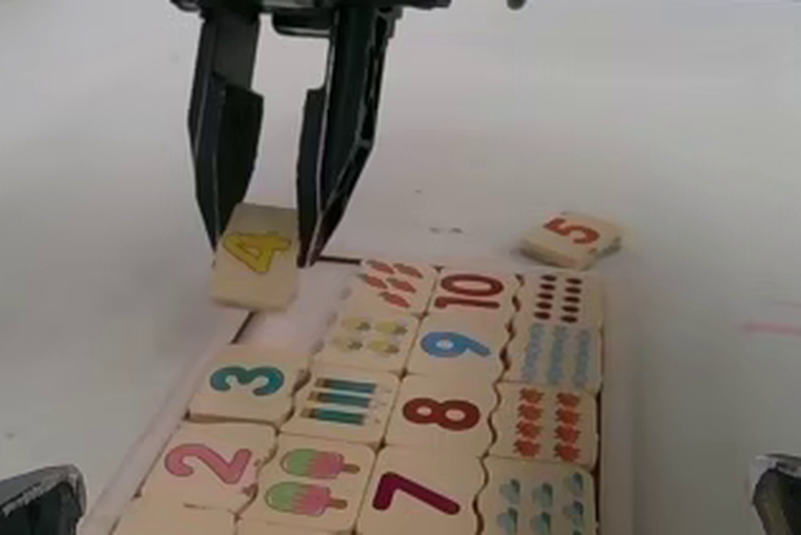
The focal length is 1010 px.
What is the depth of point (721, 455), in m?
0.272
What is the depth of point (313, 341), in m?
0.316
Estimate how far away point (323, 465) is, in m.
0.262
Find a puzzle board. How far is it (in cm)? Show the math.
Pixel: (386, 518)
Edge pixels: (143, 436), (630, 521)
Apparent span = sqrt((630 - 143)^2 + (521 - 436)^2) = 494 px
Real span: about 12.9 cm
Distance from the camera = focal length * real span / apparent span = 1010 * 12.9 / 494 = 26.4 cm
